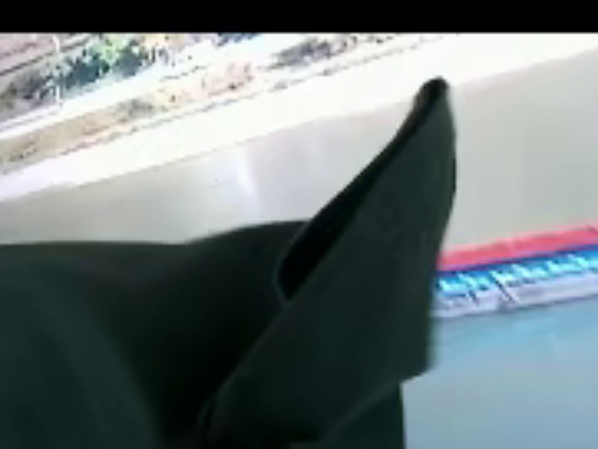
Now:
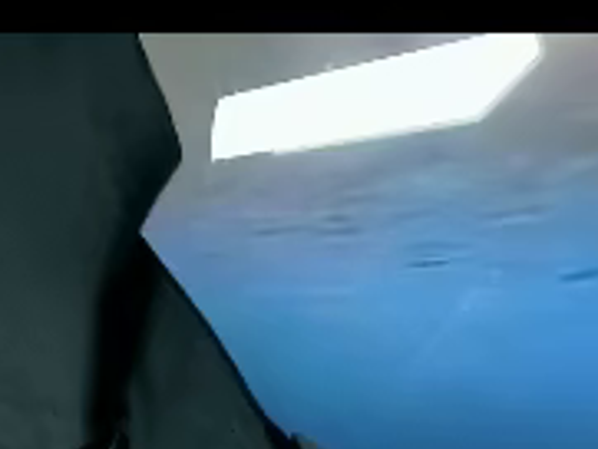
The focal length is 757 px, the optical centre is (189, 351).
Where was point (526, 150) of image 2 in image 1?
out of view
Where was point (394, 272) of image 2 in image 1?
out of view
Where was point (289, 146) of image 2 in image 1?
out of view
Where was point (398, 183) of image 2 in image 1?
out of view
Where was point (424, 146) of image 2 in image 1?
out of view
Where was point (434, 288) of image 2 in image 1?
out of view
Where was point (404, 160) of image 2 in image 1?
out of view
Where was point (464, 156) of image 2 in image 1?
out of view
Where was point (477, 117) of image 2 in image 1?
out of view
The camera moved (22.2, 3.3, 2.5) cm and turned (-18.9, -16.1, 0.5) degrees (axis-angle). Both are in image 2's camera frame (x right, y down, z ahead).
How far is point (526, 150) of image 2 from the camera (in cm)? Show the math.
Same point in image 1: out of view, so can't triangulate
Depth ~ 18.3 cm
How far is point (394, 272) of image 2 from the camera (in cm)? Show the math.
Same point in image 1: out of view, so can't triangulate
Depth ~ 21.8 cm
